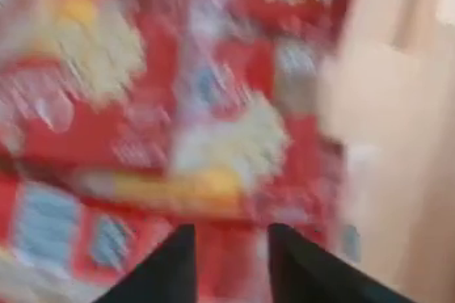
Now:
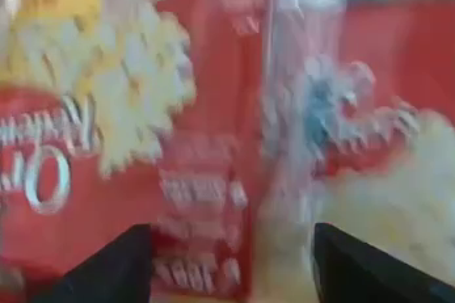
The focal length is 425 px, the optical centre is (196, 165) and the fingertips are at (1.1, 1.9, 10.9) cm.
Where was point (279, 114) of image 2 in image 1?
[188, 84]
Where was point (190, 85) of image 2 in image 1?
[144, 65]
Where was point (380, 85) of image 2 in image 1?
[236, 78]
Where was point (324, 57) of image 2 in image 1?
[211, 58]
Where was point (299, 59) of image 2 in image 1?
[199, 58]
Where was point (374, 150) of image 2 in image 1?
[231, 108]
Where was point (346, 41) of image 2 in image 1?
[221, 53]
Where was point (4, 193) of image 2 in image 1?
[30, 119]
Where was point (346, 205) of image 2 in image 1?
[216, 134]
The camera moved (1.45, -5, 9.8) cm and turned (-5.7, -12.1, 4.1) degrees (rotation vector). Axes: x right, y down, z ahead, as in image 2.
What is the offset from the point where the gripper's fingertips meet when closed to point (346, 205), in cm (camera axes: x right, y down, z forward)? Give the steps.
Same point in image 1: (216, 134)
Lens distortion: small
With the camera's turn undone = (216, 134) rotated by (5.7, 12.1, -4.1) degrees = (305, 84)
Shift in y = 84 - 205 = -121 px
Pixels from centre = 84 - 165 = -81 px
Depth = (focal length * move down - pixels from centre * move ahead) / shift = (425 * (-5) - (-81) * 9.8) / (-121) = (-2125 - (-793.8)) / (-121) = -1331.2 / (-121) = 11.0 cm
Right of the camera = (x - centre x) * depth / focal length = (346 - 196) * 11.0 / 425 = 3.9 cm
Down from the camera = (y - centre y) * depth / focal length = (205 - 165) * 11.0 / 425 = 1.0 cm
From the fingertips = (right, down, depth) - fingertips = (3.9, 1.0, 11.0) - (1.1, 1.9, 10.9) = (2.8, -0.9, 0.1) cm
Would the fingertips close on that exact spot? maybe
